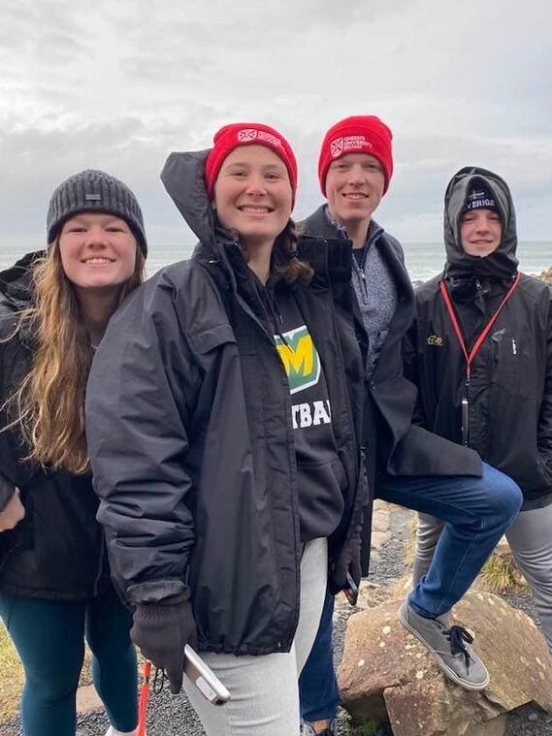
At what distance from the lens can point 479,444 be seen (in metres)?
3.56

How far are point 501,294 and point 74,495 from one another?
2548 mm

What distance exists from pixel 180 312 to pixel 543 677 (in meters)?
3.51

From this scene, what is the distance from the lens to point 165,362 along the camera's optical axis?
2.24 meters

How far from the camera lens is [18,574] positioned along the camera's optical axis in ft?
9.19

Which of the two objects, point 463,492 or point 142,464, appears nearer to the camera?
point 142,464

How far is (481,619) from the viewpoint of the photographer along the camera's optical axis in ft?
13.9

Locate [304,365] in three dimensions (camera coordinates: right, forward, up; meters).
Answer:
(0.12, 2.63, 0.01)

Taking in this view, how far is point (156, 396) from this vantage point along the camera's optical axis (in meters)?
2.18

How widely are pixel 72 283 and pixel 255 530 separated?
1.36 m

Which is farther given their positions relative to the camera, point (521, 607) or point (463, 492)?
point (521, 607)

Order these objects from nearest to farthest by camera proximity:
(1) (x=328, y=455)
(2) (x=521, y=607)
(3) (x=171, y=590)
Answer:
(3) (x=171, y=590), (1) (x=328, y=455), (2) (x=521, y=607)

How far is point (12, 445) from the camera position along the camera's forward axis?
269 cm

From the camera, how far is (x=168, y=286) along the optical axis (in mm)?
2354

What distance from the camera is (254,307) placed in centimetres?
245

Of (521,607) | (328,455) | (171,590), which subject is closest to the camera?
(171,590)

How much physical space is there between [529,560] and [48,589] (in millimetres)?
2652

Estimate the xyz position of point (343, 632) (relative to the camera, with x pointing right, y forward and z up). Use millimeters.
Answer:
(572, 5266, -2226)

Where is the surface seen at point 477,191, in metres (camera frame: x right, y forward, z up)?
(1.18, 3.61, 1.03)

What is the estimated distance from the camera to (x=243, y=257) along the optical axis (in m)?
2.45

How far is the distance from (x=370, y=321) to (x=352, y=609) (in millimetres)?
3372

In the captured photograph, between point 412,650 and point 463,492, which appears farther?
point 412,650

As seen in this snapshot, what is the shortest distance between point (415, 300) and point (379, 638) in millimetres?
2272
